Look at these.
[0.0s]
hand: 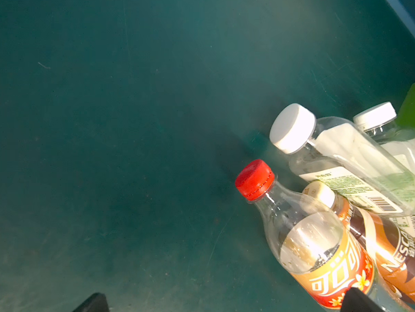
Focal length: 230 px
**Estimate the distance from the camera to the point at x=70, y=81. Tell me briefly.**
About 175 mm from the camera.

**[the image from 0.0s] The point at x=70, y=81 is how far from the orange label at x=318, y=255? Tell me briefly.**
Looks like 217 mm.

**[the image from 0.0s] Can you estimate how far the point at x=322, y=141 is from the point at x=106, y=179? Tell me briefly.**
Roughly 173 mm in a straight line.

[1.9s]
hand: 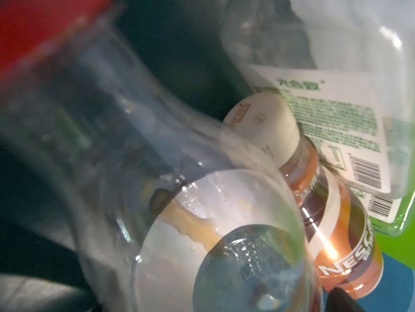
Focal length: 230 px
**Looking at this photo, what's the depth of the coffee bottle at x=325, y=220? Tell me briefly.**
Depth: 104 mm.

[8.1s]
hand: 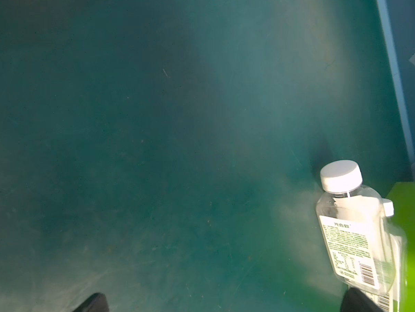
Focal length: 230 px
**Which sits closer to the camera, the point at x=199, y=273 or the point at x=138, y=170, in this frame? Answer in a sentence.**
It's the point at x=138, y=170.

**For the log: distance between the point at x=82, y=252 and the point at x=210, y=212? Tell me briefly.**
About 93 mm, straight-line.

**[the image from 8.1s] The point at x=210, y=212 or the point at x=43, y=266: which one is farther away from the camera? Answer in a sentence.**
My answer is the point at x=210, y=212.

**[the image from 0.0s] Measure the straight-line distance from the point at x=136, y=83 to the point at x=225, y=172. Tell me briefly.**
roughly 102 mm

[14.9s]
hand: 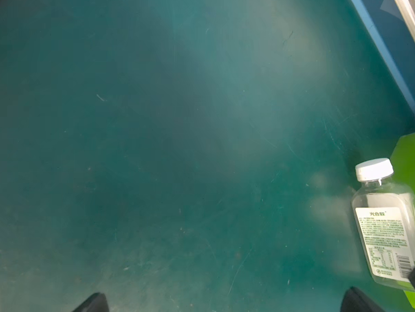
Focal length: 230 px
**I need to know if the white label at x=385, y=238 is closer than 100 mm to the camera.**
no

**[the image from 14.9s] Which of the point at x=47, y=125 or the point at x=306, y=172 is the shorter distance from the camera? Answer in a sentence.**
The point at x=47, y=125 is closer to the camera.

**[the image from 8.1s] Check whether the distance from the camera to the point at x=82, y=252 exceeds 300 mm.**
no

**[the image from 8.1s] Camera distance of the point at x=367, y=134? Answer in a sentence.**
That's 361 mm.

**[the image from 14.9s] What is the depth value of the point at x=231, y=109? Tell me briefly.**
Depth: 231 mm.

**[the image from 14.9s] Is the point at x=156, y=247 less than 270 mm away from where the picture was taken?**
yes

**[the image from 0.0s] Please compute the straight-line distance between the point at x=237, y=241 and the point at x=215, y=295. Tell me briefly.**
44 mm or so.

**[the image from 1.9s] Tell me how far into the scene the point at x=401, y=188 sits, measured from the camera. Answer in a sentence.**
The camera is 107 mm from the point at x=401, y=188.

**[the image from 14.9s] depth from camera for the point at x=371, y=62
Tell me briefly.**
Around 392 mm.

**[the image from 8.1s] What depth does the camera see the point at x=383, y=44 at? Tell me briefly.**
About 390 mm.

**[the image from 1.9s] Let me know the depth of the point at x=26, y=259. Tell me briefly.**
Close to 74 mm.

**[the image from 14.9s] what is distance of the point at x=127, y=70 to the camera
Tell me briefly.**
Approximately 189 mm.

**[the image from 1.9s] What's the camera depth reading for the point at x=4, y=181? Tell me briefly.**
Looks like 65 mm.

